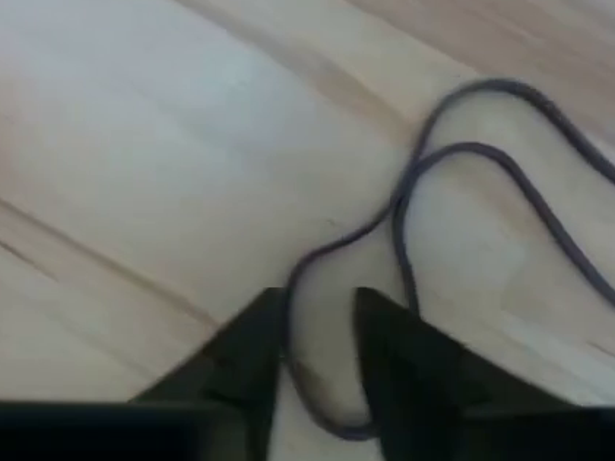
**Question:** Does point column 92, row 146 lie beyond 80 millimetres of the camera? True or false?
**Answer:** true

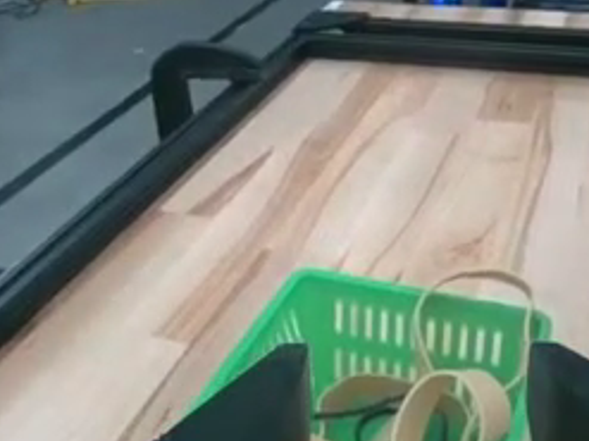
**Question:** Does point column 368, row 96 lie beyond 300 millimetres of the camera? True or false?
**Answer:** true

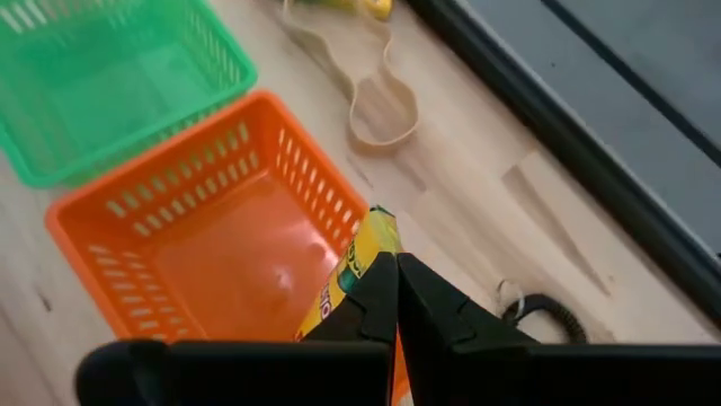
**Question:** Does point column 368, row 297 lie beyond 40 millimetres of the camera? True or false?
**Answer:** true

